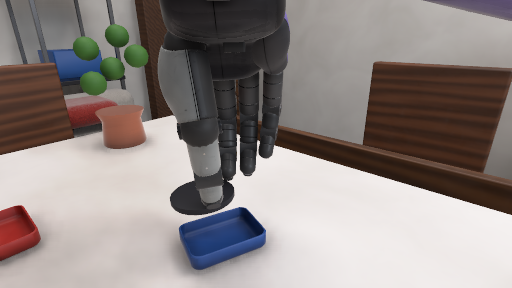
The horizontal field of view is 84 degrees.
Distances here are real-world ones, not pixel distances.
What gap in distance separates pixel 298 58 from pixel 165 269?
104.09 inches

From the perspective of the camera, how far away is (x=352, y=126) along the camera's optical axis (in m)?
2.581

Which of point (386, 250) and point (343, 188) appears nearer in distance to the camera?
point (386, 250)

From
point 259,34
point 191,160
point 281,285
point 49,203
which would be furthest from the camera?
point 49,203

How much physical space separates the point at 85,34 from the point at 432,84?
267.2 centimetres

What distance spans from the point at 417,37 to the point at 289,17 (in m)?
1.153

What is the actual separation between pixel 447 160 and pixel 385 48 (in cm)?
140.7

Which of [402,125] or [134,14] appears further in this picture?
[134,14]

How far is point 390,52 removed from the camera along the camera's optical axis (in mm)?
2207

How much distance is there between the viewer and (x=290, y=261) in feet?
1.248

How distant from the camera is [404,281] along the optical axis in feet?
1.141

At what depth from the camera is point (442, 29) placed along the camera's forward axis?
1.952 meters

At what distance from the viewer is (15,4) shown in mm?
2099

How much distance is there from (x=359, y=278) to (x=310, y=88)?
2544 mm

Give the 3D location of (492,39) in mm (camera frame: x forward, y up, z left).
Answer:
(1797, 661, -1496)

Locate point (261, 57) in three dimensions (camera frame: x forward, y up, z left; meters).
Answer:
(0.296, 0.090, -0.006)

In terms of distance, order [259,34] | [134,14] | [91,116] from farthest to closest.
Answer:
[134,14] → [91,116] → [259,34]

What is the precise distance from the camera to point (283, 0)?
0.230 metres

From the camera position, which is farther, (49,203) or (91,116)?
(91,116)

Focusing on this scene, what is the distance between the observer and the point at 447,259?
38.1 cm

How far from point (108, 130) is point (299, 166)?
0.511 metres

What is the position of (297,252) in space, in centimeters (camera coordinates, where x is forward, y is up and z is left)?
(39.6, -15.1, -5.8)

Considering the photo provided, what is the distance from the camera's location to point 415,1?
2011 millimetres
